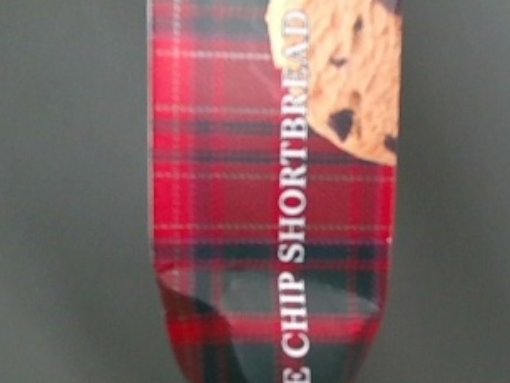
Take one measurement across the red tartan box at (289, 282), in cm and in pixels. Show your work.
Actual size ≈ 3.6 cm
Opposite edges: (158, 282), (388, 282)
Size in the image = 388 − 158 = 230 px
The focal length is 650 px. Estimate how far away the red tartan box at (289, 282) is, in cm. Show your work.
Distance from the camera = focal length × actual size ÷ size in the image = 650 × 3.6 ÷ 230 = 10.2 cm
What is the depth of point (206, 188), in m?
0.098
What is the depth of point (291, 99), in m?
0.098
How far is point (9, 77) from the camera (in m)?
0.311
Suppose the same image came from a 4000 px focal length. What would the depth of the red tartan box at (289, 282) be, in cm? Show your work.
Distance from the camera = focal length × actual size ÷ size in the image = 4000 × 3.6 ÷ 230 = 62.6 cm
